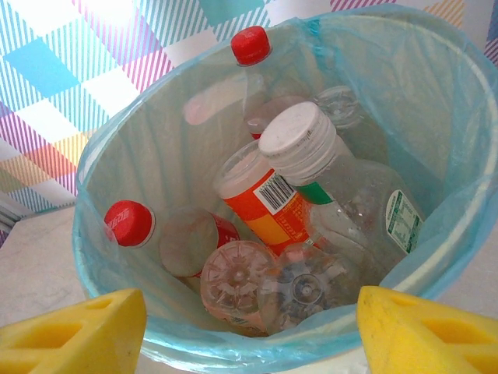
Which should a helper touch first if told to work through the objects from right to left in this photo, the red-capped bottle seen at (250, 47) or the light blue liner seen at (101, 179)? The red-capped bottle.
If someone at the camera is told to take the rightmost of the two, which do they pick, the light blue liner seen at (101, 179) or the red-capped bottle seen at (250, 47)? The red-capped bottle.
